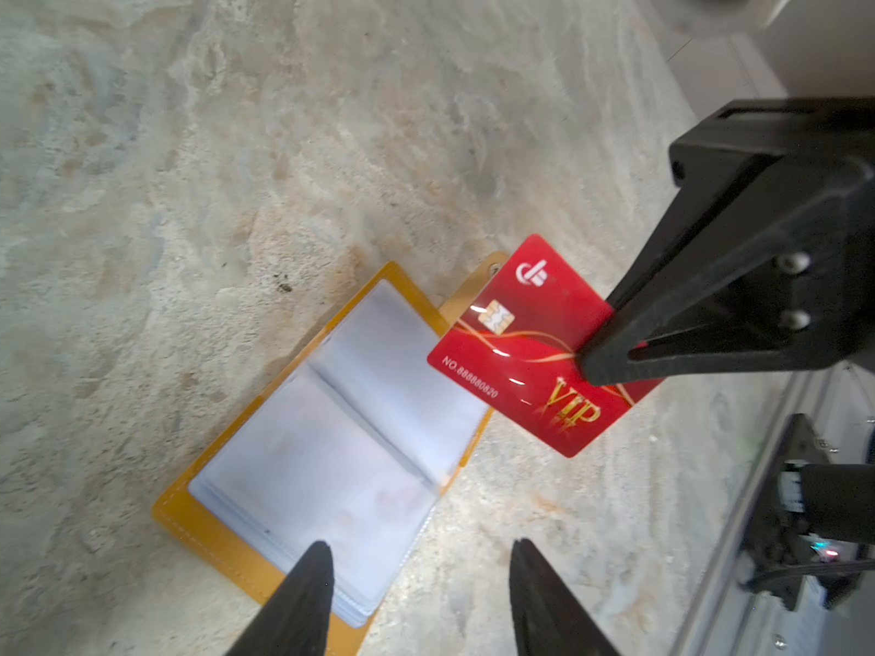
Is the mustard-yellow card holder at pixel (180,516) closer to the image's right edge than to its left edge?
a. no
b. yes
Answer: a
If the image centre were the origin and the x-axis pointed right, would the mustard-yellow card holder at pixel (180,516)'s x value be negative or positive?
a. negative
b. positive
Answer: a
